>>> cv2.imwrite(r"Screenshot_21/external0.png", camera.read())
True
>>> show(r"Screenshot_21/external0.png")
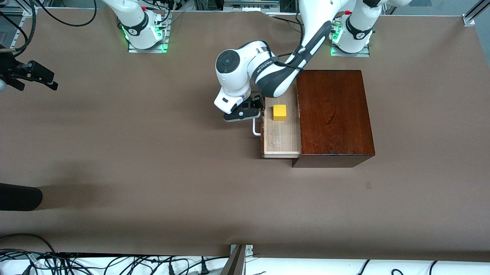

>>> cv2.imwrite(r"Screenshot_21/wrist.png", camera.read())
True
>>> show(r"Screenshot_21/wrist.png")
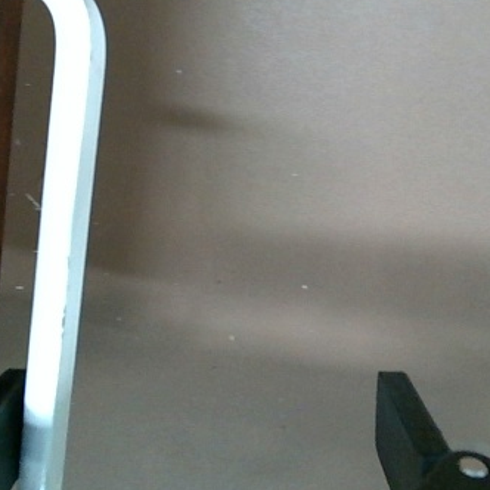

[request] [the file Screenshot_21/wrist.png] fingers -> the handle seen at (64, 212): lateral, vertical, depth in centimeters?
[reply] left: 2.8cm, up: 5.8cm, back: 3.8cm
